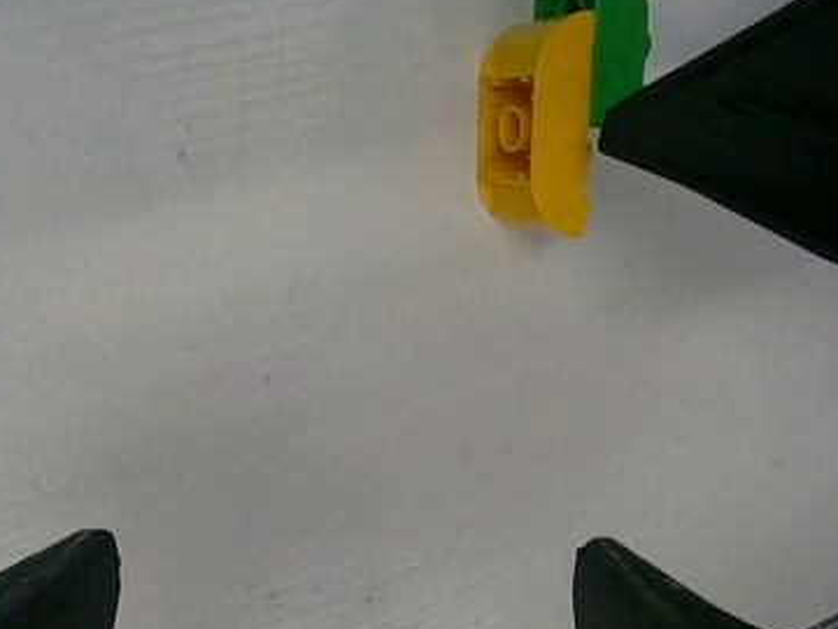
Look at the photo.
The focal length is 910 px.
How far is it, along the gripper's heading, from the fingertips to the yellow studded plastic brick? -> 16.2 cm.
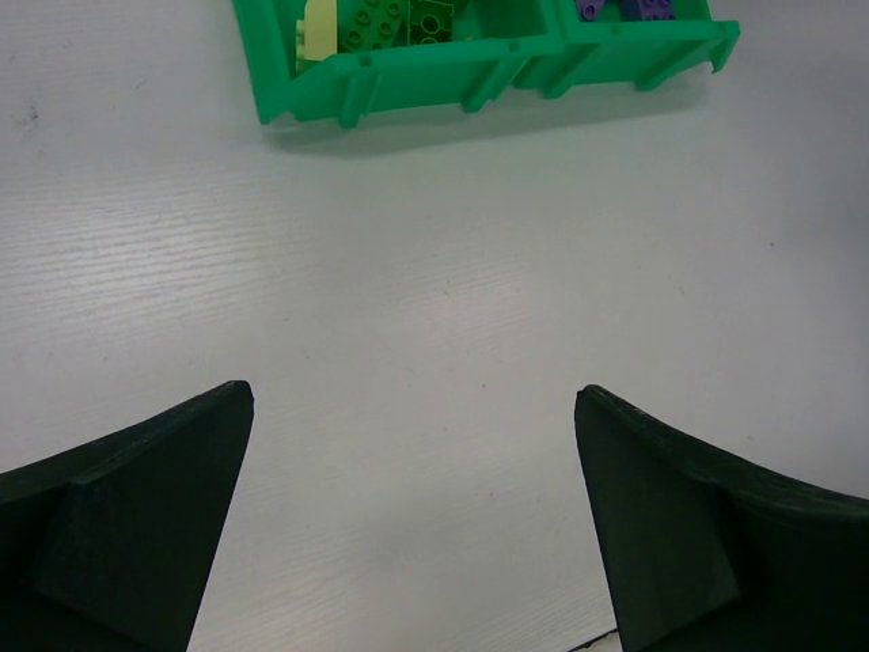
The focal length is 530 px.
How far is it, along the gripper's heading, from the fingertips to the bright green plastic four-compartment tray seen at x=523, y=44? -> 24.1 cm.
